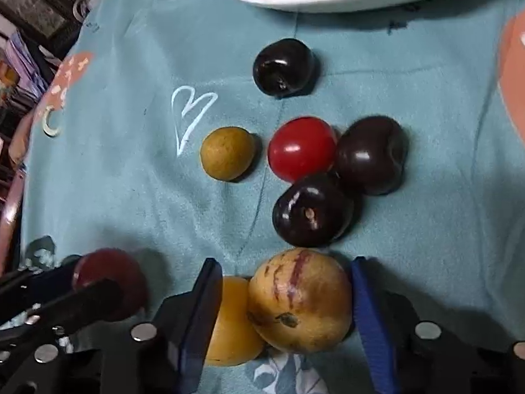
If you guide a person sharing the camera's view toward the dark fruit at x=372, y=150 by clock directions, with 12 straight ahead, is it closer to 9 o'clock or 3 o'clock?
3 o'clock
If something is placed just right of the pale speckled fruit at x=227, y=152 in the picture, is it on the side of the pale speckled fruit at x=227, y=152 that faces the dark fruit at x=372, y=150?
Yes
